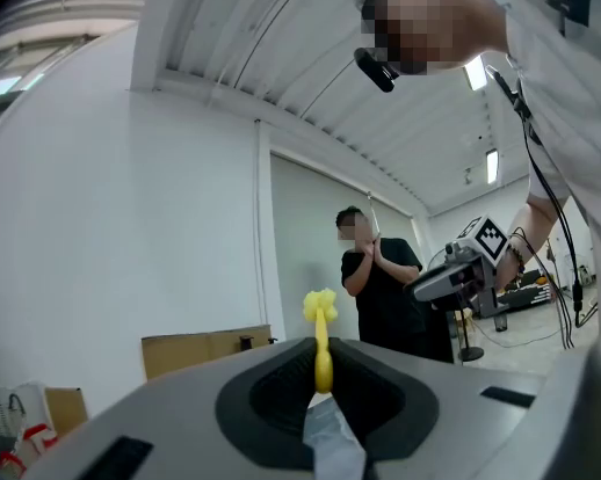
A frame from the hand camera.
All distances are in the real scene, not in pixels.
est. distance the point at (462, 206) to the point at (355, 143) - 3.40 meters
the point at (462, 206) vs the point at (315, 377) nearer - the point at (315, 377)
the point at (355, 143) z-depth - 2.14 meters
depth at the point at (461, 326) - 1.57 meters
